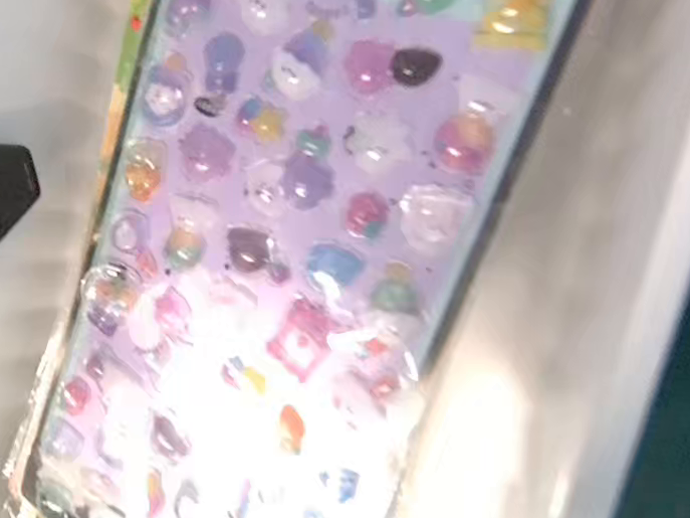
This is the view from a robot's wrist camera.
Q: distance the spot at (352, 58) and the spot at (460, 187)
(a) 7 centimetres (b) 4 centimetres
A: b
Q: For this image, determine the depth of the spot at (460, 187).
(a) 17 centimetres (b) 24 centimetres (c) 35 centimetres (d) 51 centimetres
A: a
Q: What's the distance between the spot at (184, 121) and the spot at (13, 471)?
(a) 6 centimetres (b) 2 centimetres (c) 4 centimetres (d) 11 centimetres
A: d
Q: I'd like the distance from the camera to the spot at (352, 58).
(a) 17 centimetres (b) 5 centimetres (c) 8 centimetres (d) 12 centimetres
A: a
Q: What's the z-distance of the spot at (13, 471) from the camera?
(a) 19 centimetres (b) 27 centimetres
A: a
